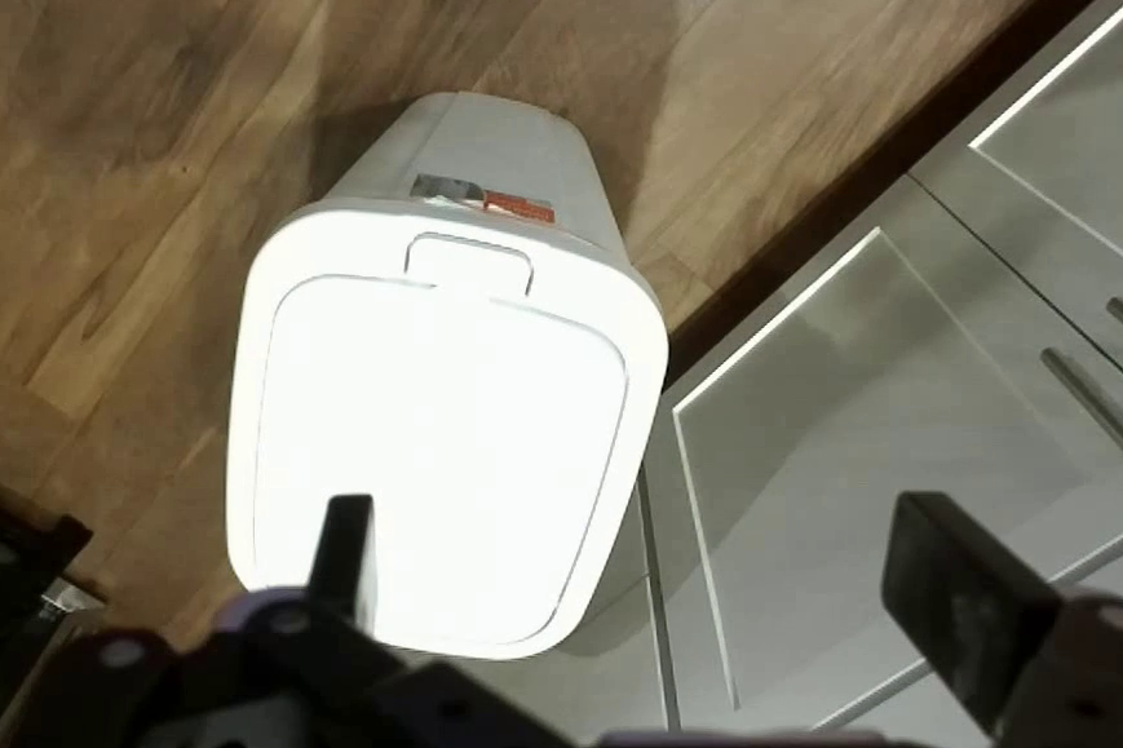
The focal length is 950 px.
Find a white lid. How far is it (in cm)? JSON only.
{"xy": [441, 450], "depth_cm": 73.5}
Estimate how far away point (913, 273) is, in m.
0.911
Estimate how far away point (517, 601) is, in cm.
80.3
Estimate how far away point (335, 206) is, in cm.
64.6
